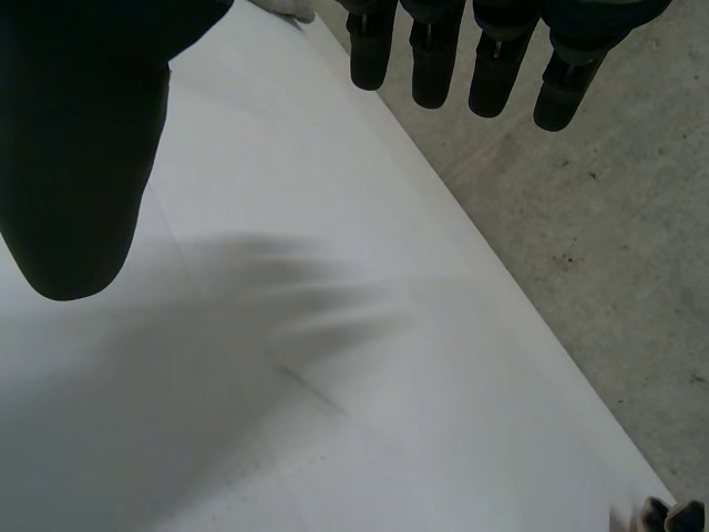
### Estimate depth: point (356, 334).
256 millimetres.

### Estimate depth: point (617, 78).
568 millimetres.

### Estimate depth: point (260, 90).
381 millimetres.

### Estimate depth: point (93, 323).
151 millimetres.

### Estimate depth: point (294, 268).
252 millimetres.

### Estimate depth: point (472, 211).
679 millimetres.

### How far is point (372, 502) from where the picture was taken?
188 millimetres.

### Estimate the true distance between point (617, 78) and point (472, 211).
255 millimetres.

